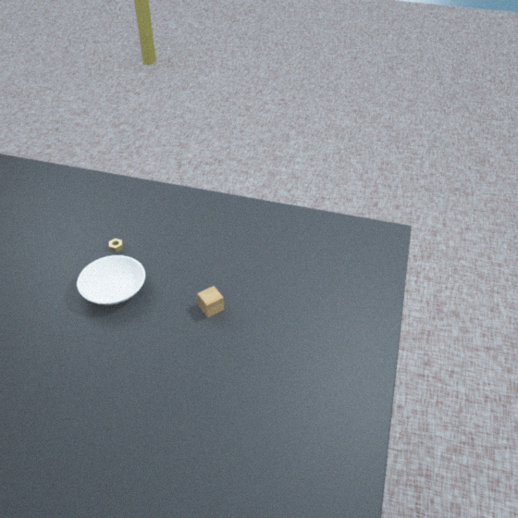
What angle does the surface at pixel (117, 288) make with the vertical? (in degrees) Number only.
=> 90
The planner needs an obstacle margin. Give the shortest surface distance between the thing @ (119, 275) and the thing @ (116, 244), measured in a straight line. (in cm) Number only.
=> 4.7
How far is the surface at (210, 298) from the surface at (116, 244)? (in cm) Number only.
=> 28.8
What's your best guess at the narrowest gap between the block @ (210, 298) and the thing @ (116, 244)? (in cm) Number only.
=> 23.8
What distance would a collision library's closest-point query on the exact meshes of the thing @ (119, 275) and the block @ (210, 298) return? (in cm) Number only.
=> 11.2
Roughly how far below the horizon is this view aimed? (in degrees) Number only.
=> 44
